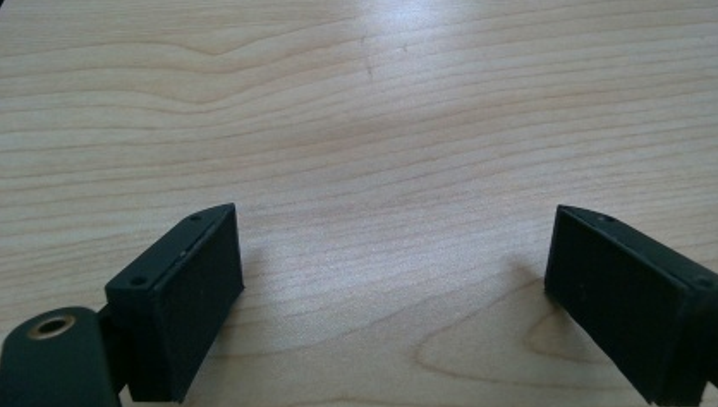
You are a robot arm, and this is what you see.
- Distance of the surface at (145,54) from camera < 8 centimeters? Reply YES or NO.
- NO.
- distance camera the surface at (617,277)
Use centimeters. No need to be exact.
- 7 centimeters.
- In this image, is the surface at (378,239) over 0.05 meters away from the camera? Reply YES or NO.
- YES.
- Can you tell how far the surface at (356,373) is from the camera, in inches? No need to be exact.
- 4 inches.
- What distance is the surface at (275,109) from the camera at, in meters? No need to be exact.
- 0.13 meters.
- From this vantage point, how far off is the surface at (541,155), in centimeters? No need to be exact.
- 12 centimeters.
